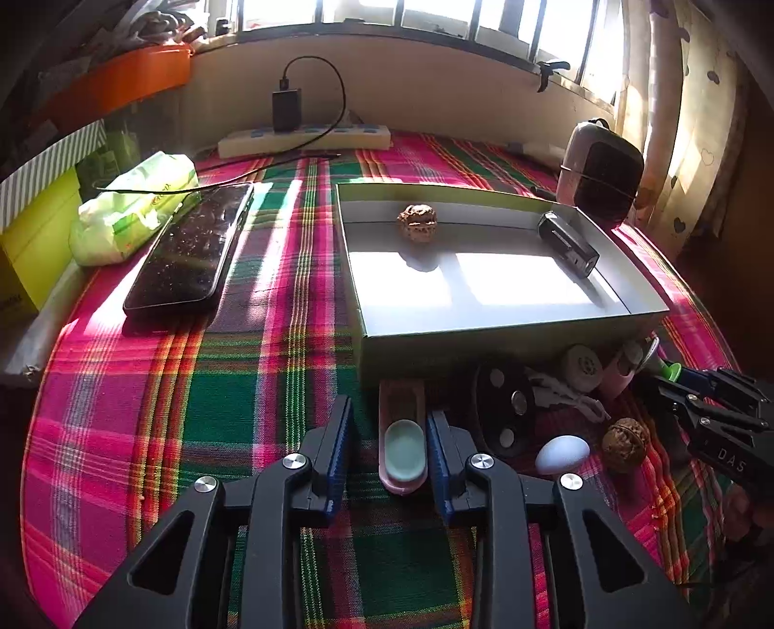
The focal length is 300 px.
Query: For the plaid cloth @ (135, 402) to end up at the walnut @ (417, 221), does it shift right or left?
Result: Right.
Query: In the picture, is the black phone further left or further right than the walnut?
Result: Left.
Query: Would you say the plaid cloth @ (135, 402) is closer to the viewer than the walnut, or farther from the viewer?
Result: Closer.
Query: Robot gripper fingers open to 1.4 centimetres: is the walnut too wide to fit between them? Yes or no?
Result: Yes.
Query: Which is it in the photo: is the plaid cloth @ (135, 402) up or down from the walnut?
Result: Down.
